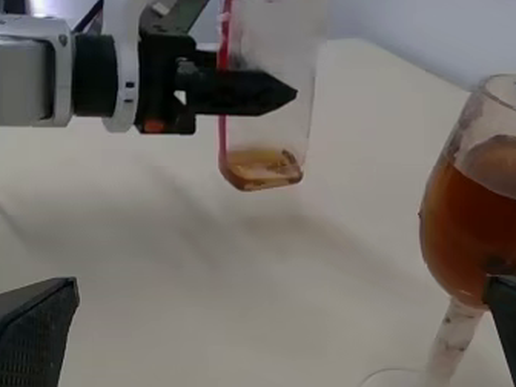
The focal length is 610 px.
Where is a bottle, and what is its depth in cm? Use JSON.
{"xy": [271, 13], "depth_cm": 34.1}
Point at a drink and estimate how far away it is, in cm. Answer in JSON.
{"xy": [510, 209], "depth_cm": 21.5}
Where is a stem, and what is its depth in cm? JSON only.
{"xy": [459, 324], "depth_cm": 26.8}
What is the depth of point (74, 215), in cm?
42.1
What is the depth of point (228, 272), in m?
0.391
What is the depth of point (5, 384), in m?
0.073
